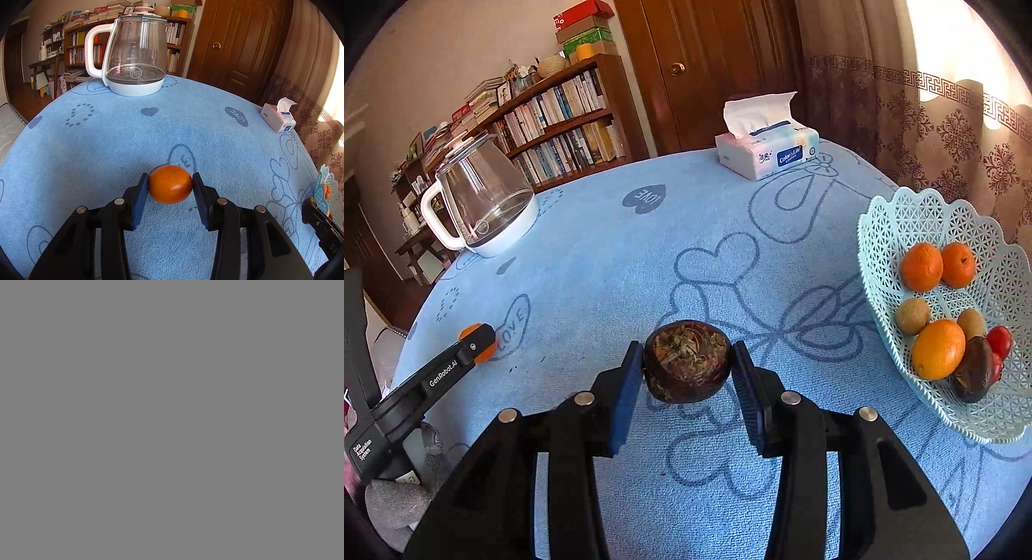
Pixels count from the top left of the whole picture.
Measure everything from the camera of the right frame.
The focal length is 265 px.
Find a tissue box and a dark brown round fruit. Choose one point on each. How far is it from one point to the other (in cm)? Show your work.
Tissue box: at (767, 151), depth ≈ 29.2 cm
Dark brown round fruit: at (686, 366), depth ≈ 10.1 cm
Gap across the image ≈ 22.4 cm
Depth gap = 29.2 − 10.1 = 19.1 cm
Straight-line distance = √(gap across the image² + depth gap²) = √(22.4² + 19.1²) = 29.4 cm
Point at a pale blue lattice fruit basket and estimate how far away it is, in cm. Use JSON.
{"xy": [903, 225], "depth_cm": 16.6}
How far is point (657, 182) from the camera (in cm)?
36.8
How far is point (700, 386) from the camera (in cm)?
10.1
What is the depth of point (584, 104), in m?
0.963
